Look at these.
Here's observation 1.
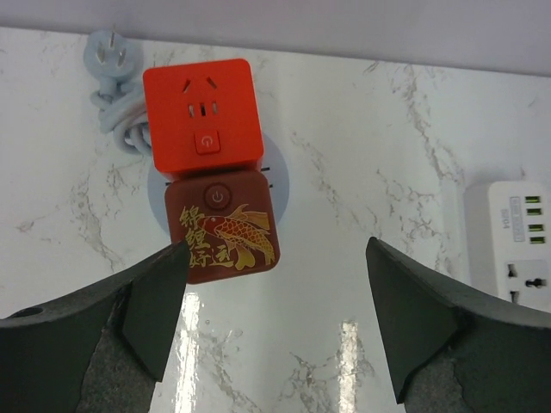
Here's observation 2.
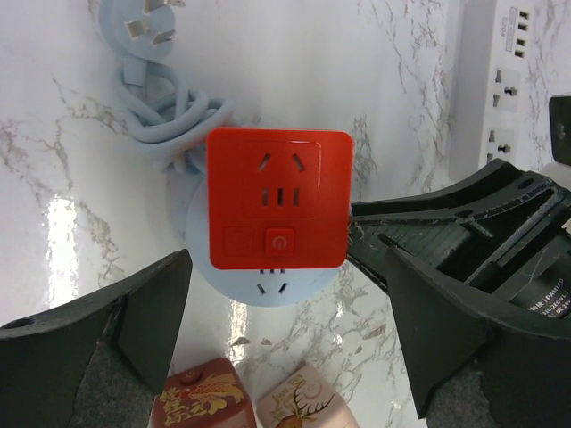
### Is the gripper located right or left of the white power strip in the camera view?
left

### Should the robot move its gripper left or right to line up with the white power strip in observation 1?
right

